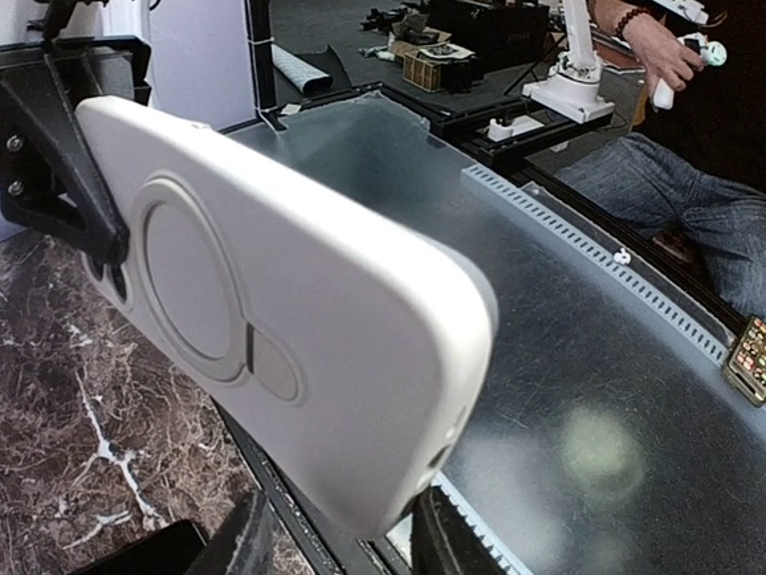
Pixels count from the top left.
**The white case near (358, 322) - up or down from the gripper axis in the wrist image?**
up

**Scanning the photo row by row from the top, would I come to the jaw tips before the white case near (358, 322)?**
no

